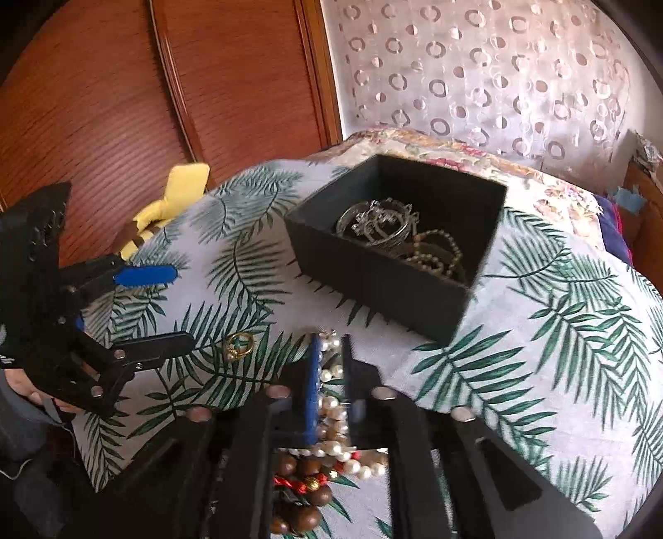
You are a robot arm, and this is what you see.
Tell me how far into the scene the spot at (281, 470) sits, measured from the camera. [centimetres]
9.7 centimetres
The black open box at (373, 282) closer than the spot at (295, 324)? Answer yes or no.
yes
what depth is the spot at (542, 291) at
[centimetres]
15.3 centimetres
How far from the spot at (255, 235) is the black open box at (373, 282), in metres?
0.160 metres
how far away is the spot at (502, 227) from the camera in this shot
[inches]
8.3 inches
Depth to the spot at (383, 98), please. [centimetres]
166.5 centimetres
